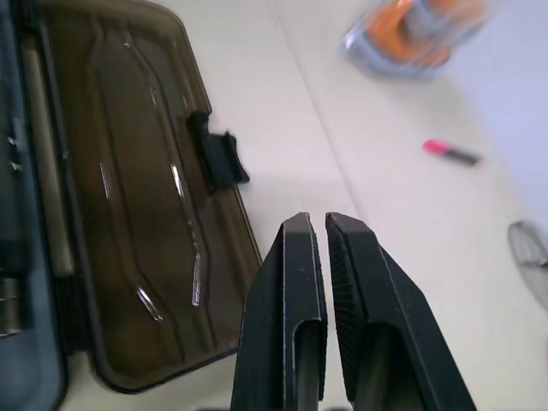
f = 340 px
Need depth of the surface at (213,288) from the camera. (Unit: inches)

roughly 6.9 in

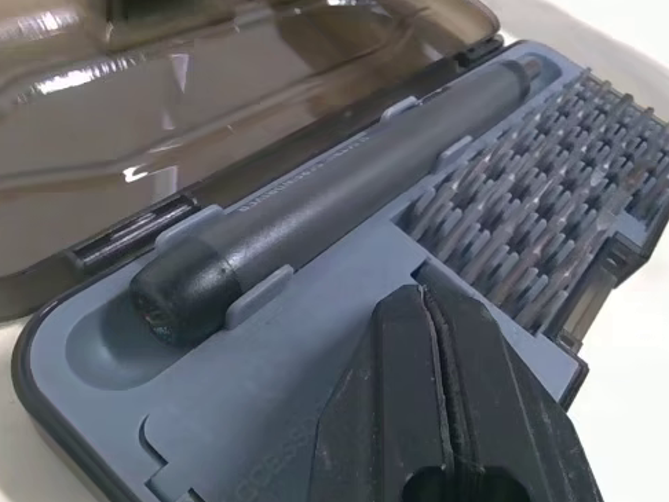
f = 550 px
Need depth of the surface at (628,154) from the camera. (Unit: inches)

roughly 5.5 in

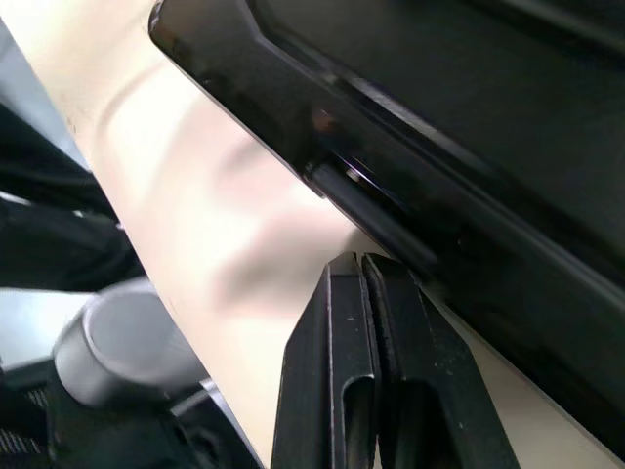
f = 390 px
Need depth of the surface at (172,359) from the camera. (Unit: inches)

roughly 11.4 in

